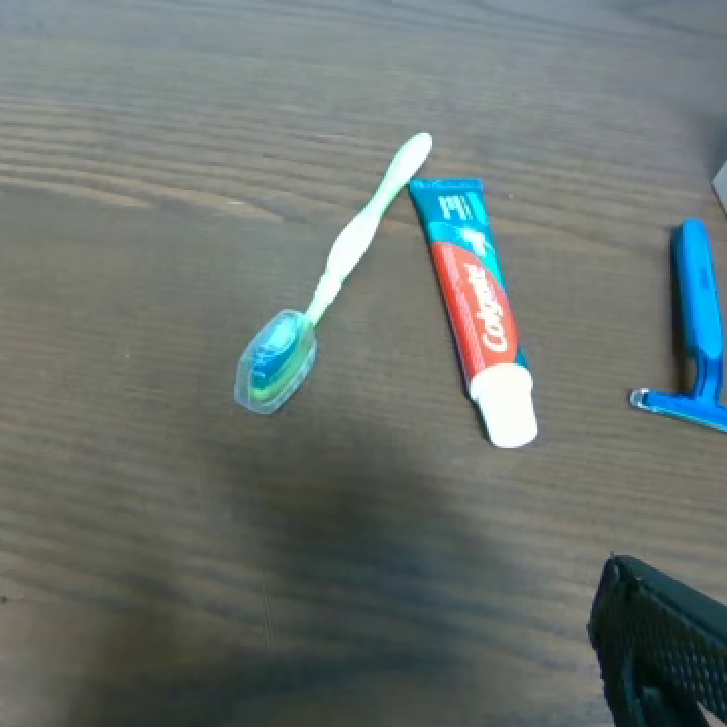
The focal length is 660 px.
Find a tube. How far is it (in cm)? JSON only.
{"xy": [449, 204], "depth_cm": 29.3}
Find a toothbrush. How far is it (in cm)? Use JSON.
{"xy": [277, 360], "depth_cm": 23.4}
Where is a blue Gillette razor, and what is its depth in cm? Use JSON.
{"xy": [695, 406], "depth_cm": 23.5}
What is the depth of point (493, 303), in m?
0.248
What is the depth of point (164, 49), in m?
0.393
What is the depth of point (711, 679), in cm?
6.6
